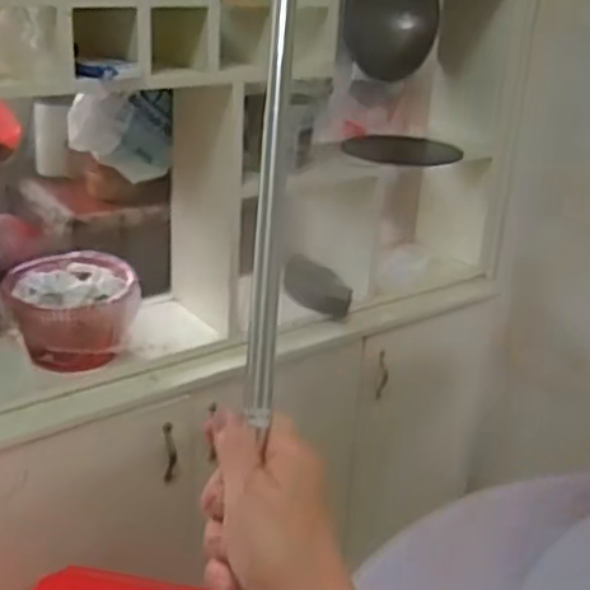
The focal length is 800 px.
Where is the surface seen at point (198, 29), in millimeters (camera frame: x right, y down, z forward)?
(-158, -436, 1297)

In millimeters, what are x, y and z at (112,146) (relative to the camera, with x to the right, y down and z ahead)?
(-330, -268, 1431)

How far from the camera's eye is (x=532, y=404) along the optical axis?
6.293 feet

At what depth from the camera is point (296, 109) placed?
152.7 centimetres

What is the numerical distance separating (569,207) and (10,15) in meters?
1.306

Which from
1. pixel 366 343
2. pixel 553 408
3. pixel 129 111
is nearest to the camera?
pixel 129 111

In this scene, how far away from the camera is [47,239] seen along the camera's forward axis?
254.4 cm

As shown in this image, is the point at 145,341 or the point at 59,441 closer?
the point at 59,441

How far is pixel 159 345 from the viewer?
147.6cm

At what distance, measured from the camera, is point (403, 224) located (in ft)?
6.807

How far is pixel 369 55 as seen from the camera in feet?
6.063

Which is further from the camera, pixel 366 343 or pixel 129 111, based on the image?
pixel 366 343

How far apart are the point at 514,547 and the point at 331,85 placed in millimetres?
1071

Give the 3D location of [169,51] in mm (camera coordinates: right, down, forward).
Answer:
(-209, -406, 1315)

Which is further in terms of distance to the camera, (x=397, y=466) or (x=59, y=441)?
(x=397, y=466)

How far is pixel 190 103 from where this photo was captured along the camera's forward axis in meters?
1.465

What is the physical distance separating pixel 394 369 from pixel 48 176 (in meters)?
1.535

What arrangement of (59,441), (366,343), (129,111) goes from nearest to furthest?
(59,441), (129,111), (366,343)

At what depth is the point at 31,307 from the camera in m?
1.267

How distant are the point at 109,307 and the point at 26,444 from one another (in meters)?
0.254

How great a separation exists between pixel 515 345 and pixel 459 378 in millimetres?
159

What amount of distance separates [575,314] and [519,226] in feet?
0.799

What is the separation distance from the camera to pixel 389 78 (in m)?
1.854
